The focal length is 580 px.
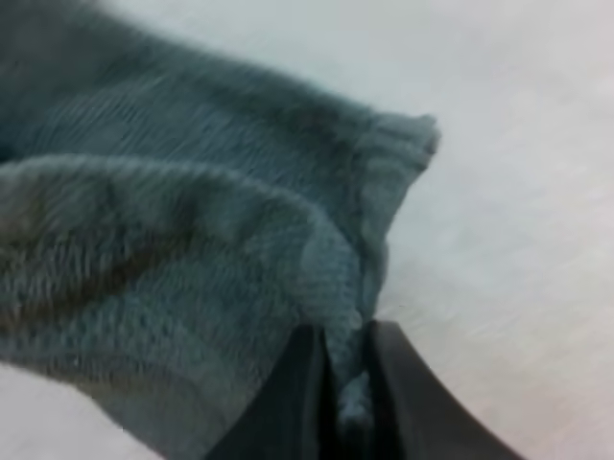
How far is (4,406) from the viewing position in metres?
0.356

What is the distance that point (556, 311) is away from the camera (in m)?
0.379

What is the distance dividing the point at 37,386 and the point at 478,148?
33.0 centimetres

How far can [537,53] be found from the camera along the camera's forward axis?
17.65 inches

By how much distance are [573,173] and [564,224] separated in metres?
0.040

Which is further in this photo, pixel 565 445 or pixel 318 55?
pixel 318 55

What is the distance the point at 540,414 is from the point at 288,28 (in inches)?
12.63

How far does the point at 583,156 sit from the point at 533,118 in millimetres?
44

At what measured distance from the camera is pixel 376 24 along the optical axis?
45.0cm

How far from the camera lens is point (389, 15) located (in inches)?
17.85

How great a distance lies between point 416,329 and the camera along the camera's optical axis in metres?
0.372

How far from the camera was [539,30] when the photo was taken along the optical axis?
0.456 meters

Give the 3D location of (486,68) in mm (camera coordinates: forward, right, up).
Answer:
(441, 130, 128)

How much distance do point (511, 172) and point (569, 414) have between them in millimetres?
164

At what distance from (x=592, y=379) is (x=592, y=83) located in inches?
8.68

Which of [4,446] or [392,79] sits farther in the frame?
[392,79]

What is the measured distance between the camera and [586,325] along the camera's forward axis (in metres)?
0.376

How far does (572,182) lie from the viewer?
0.411 m

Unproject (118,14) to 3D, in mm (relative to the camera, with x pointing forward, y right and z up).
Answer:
(434, -144, 166)

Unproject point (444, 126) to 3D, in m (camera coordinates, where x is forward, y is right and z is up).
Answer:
(0.422, 0.094, 0.081)
